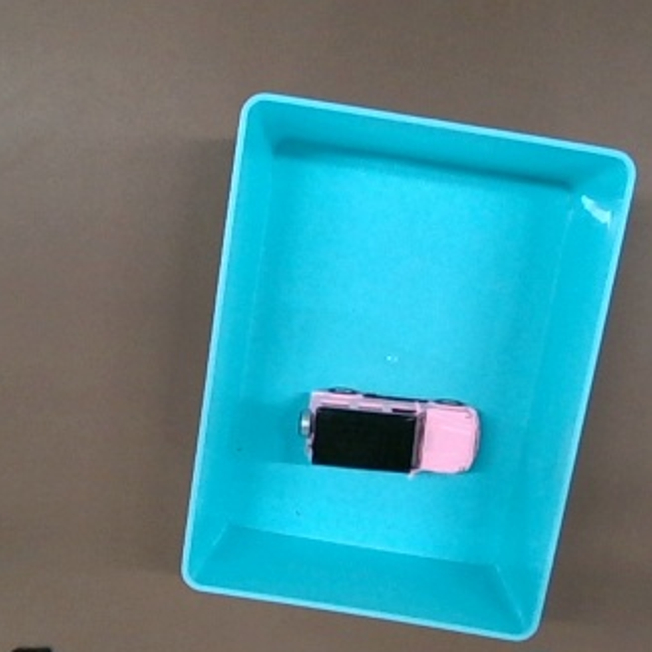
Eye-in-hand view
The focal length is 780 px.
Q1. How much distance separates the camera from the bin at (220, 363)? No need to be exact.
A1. Approx. 51cm.

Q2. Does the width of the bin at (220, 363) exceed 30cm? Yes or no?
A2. No.

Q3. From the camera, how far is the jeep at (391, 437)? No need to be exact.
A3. Approx. 54cm.

